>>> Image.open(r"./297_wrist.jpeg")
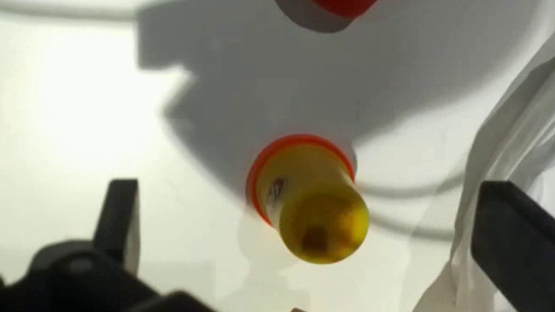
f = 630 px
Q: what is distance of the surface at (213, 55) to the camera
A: It's roughly 29.8 cm from the lens.
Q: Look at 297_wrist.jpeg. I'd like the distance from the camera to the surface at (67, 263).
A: Somewhere near 11.1 cm.
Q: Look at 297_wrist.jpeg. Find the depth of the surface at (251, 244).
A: I'd estimate 32.8 cm.
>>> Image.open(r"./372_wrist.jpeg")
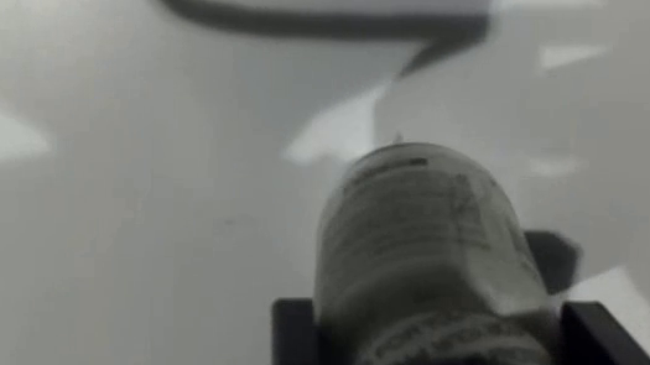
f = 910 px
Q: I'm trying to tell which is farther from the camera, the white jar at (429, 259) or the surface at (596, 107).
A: The surface at (596, 107), I'd say.
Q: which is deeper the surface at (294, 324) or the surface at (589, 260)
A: My answer is the surface at (589, 260).
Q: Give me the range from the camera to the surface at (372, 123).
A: About 20.8 cm from the camera.
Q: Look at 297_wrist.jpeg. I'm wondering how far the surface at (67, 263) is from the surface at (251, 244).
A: It comes to 22.0 cm.
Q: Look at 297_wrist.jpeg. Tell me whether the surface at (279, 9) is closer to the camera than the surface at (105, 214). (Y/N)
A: N
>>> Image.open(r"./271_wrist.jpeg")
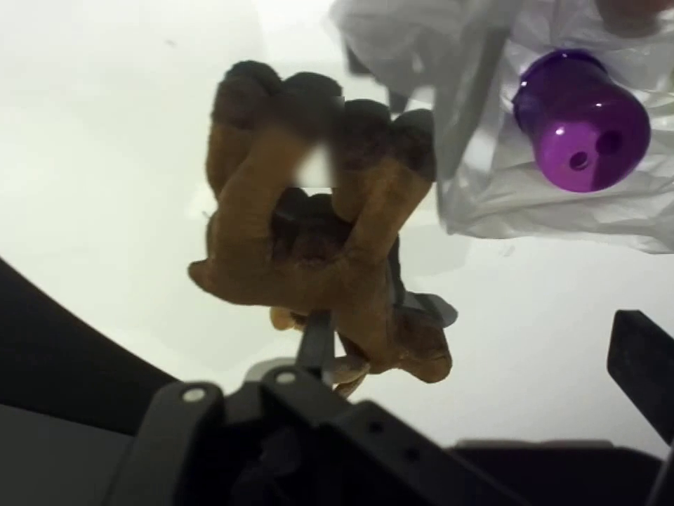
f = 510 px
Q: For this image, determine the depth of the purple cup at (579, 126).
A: The camera is 20.1 cm from the purple cup at (579, 126).
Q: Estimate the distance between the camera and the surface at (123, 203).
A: Close to 31.2 cm.
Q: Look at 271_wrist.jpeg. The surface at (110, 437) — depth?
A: About 200.4 cm.
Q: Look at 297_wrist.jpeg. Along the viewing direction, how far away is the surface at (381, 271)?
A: The depth is 34.2 cm.
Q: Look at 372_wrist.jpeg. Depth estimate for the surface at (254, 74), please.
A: About 20.4 cm from the camera.
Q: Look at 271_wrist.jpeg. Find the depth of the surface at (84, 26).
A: Its depth is about 24.1 cm.
